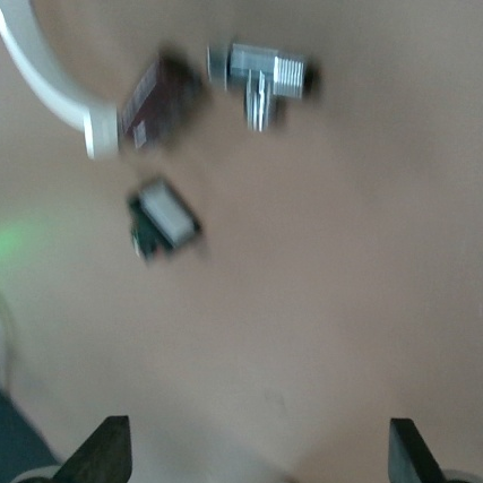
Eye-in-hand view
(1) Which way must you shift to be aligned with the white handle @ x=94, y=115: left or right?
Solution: left
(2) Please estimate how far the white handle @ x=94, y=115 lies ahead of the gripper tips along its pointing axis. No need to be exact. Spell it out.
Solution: fifteen centimetres
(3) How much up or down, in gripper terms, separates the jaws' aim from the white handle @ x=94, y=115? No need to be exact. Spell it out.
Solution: up: sixteen centimetres
